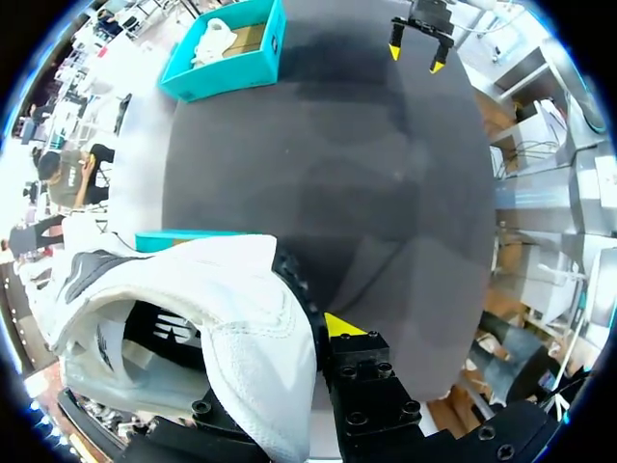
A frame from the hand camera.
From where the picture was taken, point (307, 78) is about 43 cm away.
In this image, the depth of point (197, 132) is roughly 46 cm.
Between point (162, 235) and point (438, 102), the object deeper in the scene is point (438, 102).
